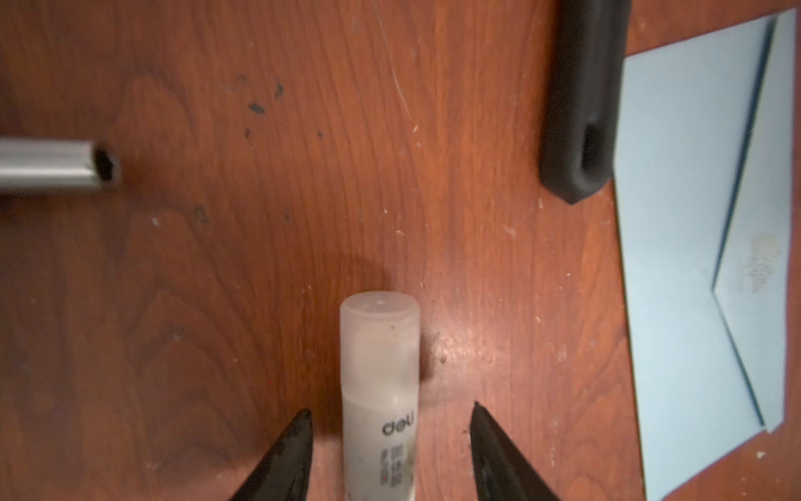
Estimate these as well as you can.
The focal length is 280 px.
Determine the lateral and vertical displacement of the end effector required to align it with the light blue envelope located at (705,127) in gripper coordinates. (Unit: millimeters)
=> Right 149 millimeters, up 81 millimeters
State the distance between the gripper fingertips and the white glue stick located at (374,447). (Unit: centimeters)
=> 1.2 centimeters
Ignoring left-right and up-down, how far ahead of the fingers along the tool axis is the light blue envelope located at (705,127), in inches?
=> 3.2 inches
